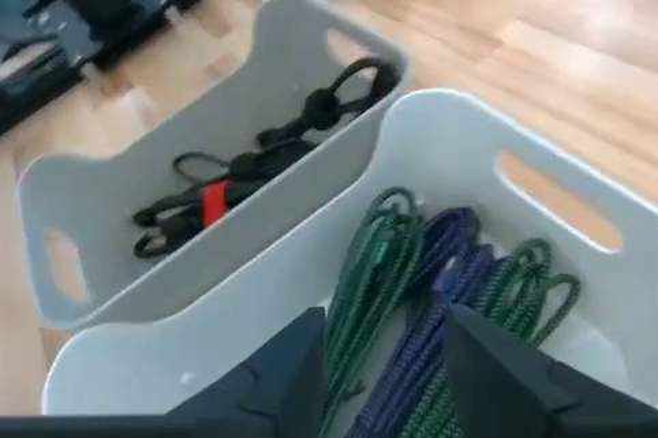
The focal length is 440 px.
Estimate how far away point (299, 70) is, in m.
0.290
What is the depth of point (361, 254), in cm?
18.8
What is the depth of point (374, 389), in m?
0.179
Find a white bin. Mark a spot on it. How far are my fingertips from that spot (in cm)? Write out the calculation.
Where the fingertips would meet: pixel (389, 323), depth ~ 10.9 cm
White bin: pixel (83, 193), depth ~ 26.7 cm
Forward = object depth - fingertip depth = 26.7 - 10.9 = 15.8 cm
Right of the fingertips ~ -17.0 cm
Down from the fingertips ~ -5.2 cm
Straight-line distance = sqrt(forward**2 + right**2 + down**2) = sqrt(15.8**2 + (-17.0)**2 + (-5.2)**2) = 23.8 cm
